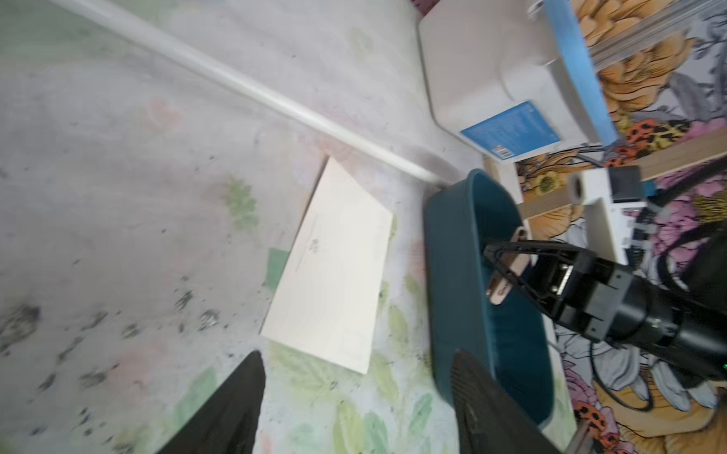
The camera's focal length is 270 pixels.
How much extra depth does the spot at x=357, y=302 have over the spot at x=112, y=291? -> Approx. 101 millimetres.
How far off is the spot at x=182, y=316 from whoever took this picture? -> Approx. 149 millimetres.
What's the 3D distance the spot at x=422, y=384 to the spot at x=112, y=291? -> Approx. 248 millimetres.
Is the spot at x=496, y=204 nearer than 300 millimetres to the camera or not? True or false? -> False.
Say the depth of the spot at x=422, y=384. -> Approx. 269 millimetres.
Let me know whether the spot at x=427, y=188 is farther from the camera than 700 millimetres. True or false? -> False.
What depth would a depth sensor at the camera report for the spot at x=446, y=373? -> Approx. 265 millimetres.
